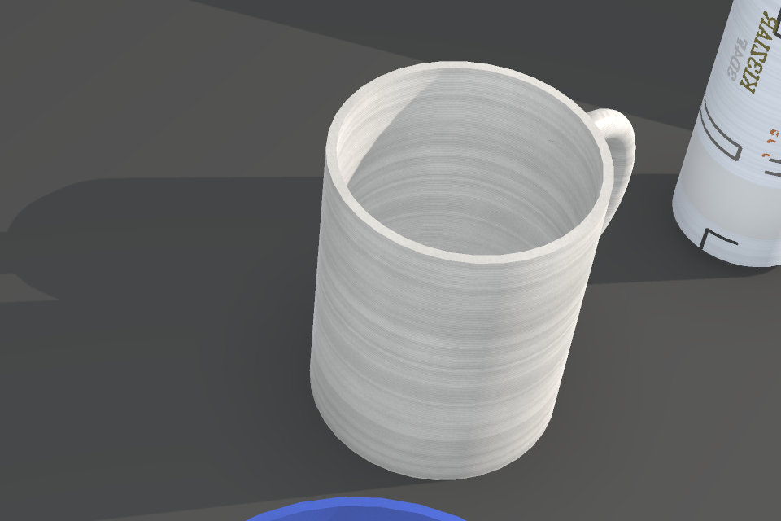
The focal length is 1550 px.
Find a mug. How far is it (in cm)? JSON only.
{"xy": [440, 320], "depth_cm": 43.4}
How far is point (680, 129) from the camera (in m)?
0.613
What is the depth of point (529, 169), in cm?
49.0
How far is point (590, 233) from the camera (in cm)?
43.1
